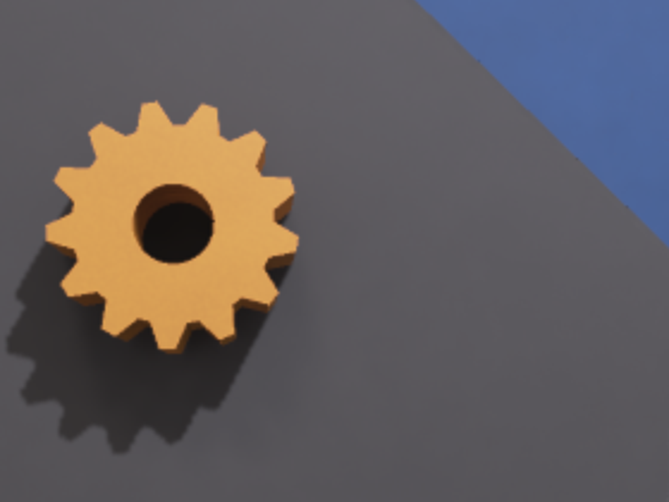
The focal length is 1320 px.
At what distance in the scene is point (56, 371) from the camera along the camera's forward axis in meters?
0.218

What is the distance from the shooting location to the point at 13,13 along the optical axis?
22.4 cm

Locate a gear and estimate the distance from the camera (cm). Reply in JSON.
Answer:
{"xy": [154, 185], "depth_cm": 20.3}

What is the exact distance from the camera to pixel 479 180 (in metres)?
0.226

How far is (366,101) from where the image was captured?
0.226 m

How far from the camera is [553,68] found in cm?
101.0

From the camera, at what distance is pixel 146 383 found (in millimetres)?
219
